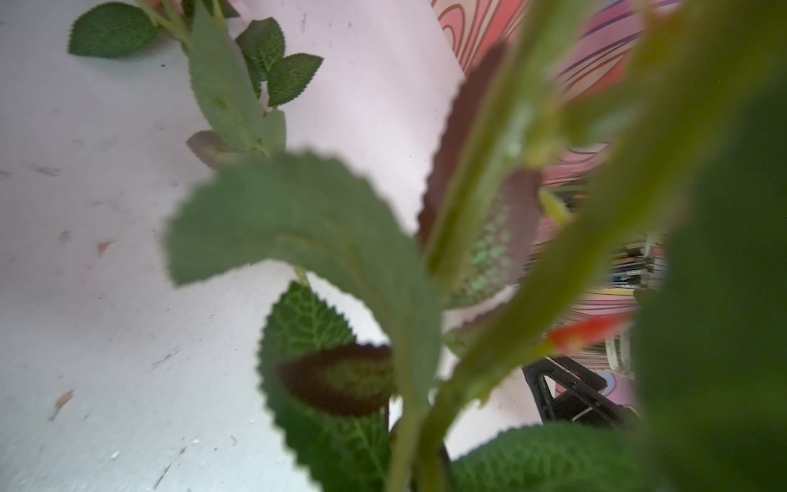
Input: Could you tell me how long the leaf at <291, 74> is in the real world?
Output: It's about 3.4 cm long.
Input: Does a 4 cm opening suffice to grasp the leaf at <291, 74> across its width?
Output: yes
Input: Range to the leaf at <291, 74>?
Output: About 15.6 cm from the camera.
